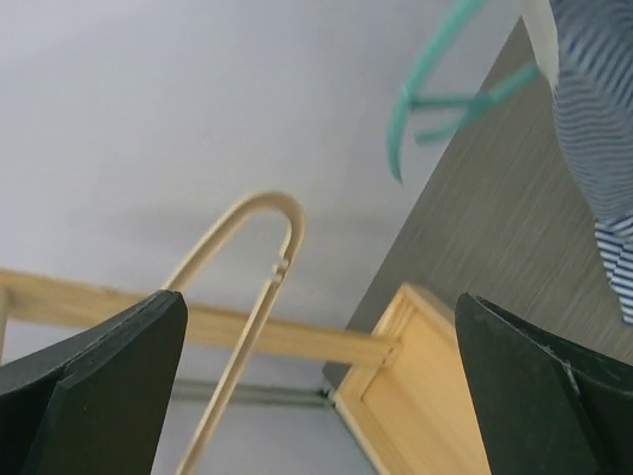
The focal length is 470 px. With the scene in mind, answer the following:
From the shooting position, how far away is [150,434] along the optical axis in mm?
120

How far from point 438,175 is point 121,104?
49.7 cm

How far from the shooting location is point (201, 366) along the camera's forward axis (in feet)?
2.508

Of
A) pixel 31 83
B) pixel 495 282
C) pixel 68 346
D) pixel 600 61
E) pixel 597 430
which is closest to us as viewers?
pixel 597 430

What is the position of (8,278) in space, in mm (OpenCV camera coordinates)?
(-280, 37, 432)

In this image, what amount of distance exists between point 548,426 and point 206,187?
590 mm

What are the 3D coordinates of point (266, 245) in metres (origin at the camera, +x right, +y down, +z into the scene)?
(-0.076, 0.013, 0.720)

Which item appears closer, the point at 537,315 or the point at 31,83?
the point at 31,83

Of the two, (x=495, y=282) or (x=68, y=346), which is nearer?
(x=68, y=346)

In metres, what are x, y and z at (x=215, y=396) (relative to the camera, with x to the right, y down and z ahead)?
(-0.093, 0.148, 0.436)

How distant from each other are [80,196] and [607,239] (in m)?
0.615

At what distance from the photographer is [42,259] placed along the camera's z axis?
0.581 m

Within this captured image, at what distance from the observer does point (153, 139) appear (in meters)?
0.579

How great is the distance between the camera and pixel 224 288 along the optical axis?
0.720 metres

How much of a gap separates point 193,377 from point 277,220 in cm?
29.5

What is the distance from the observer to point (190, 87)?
0.571m

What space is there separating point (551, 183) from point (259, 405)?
0.586m

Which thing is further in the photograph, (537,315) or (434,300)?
(434,300)

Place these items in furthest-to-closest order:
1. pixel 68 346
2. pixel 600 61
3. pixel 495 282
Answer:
pixel 495 282 > pixel 600 61 > pixel 68 346

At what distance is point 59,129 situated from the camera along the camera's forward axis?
0.529 metres

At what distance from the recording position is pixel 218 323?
1.802 ft

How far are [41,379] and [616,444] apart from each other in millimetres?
91

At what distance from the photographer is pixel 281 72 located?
612 millimetres
